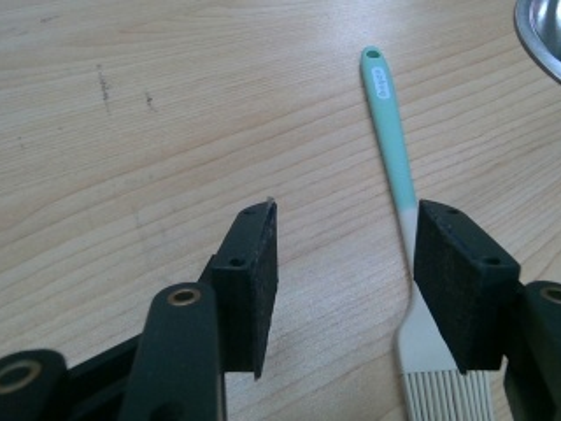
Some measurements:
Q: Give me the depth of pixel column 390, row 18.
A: About 23.7cm.
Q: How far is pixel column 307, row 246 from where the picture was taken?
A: About 16.2cm.
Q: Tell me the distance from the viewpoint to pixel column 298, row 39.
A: About 22.8cm.
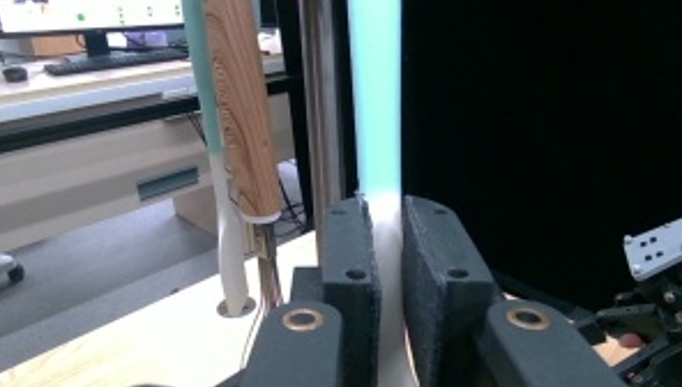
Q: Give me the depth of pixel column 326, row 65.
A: About 24.1cm.
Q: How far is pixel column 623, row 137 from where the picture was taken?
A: About 95.5cm.
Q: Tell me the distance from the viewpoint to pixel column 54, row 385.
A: About 50.0cm.
